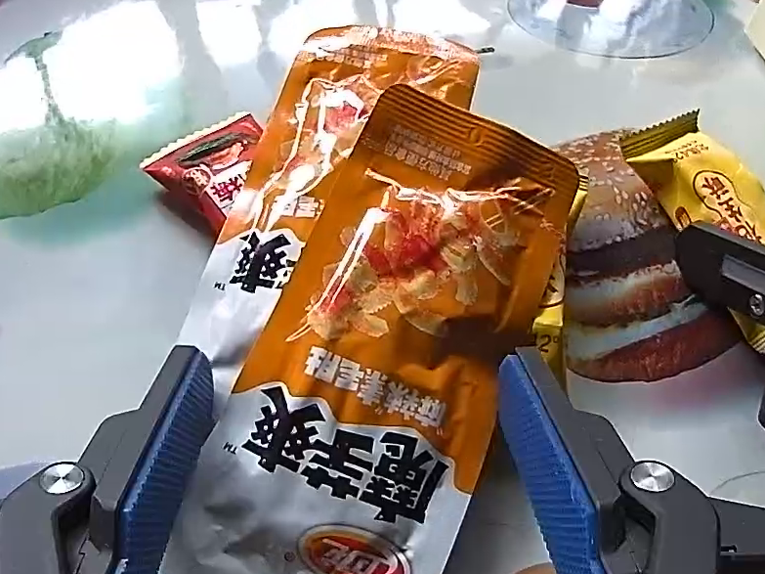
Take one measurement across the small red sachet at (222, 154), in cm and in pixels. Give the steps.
Real size ≈ 3.3 cm
Opposite edges: (174, 203), (257, 120)
Apparent size = sqrt((257 - 174)^2 + (203 - 120)^2) = 117 px
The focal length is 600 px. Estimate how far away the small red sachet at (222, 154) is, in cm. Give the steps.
Distance = focal length * real size / apparent size = 600 * 3.3 / 117 = 16.9 cm
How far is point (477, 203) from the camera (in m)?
0.14
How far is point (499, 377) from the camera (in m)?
0.12
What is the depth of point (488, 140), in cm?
14.4
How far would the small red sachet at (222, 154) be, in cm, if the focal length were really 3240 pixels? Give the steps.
Distance = focal length * real size / apparent size = 3240 * 3.3 / 117 = 91.4 cm
